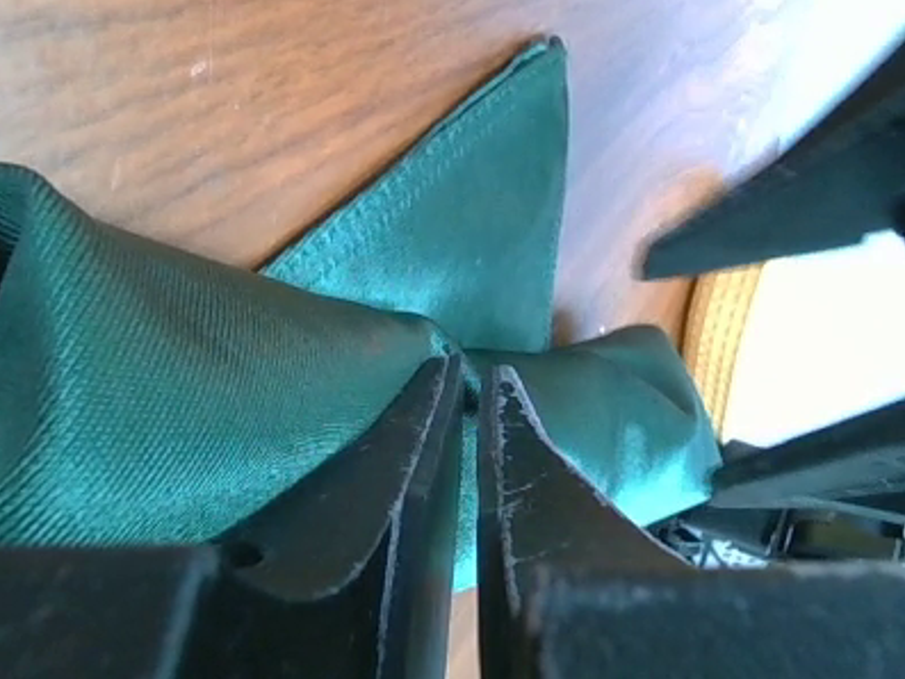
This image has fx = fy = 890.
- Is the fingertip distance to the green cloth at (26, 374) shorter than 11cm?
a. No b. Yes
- b
